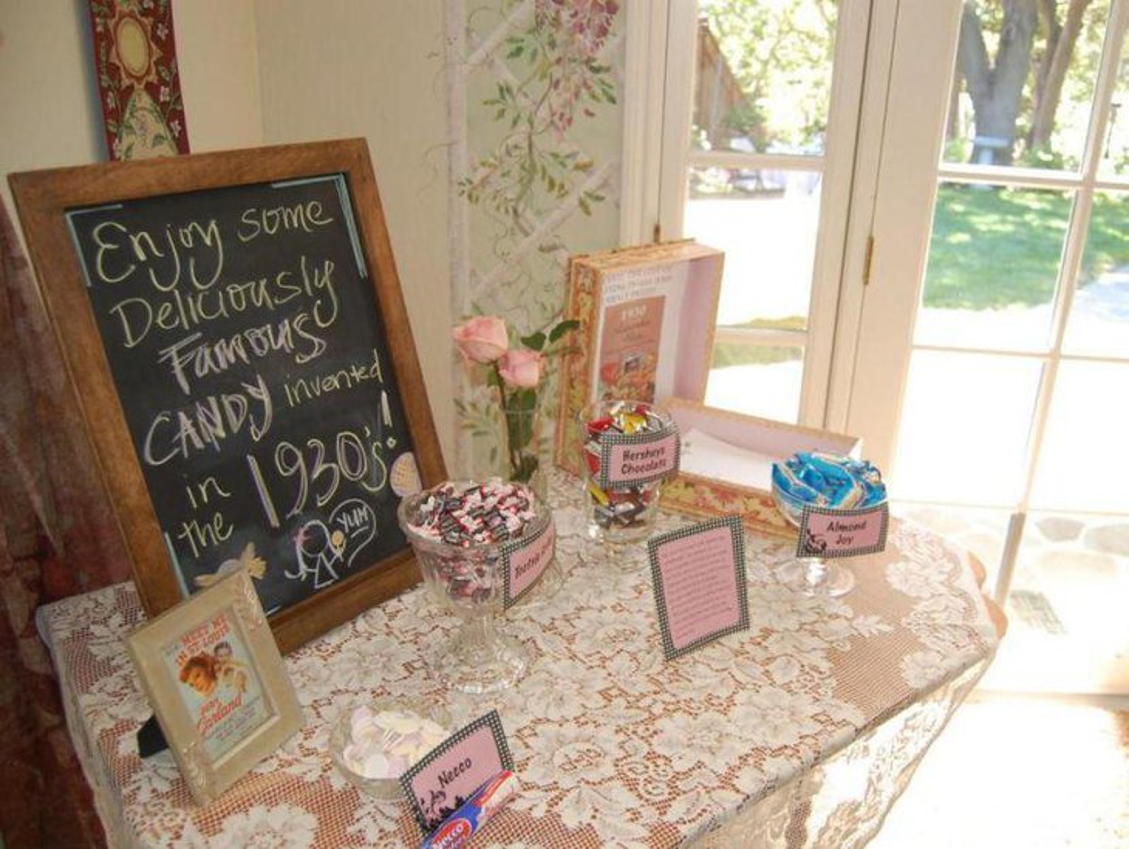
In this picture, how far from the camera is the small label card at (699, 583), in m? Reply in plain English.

In this image, the depth of the small label card at (699, 583) is roughly 1.65 m.

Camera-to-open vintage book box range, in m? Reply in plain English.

Along the camera's viewing axis, the open vintage book box is 2.10 m out.

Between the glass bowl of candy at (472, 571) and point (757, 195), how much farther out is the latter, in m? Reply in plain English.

The extra depth of point (757, 195) over the glass bowl of candy at (472, 571) is 0.94 m.

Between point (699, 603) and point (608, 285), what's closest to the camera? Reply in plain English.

In the comparison between point (699, 603) and point (608, 285), the closer to the camera is point (699, 603).

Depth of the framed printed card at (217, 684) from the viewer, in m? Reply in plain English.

The distance from the camera to the framed printed card at (217, 684) is 1.46 m.

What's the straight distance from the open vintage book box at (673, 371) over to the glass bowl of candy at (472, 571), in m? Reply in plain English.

Measured in 3D, the distance from the open vintage book box at (673, 371) to the glass bowl of candy at (472, 571) is 0.64 m.

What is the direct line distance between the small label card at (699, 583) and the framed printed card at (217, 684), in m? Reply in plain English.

A straight line from the small label card at (699, 583) to the framed printed card at (217, 684) would be 0.52 m long.

